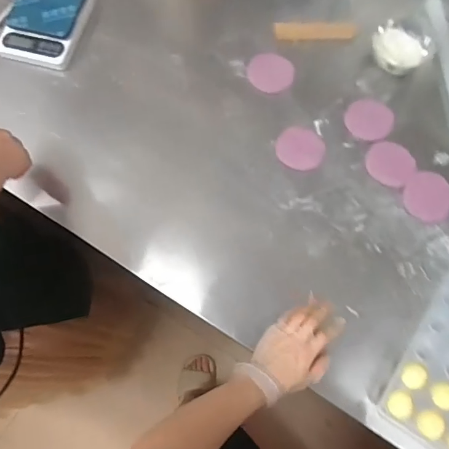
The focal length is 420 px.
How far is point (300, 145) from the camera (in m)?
0.714
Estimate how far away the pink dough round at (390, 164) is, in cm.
70.4
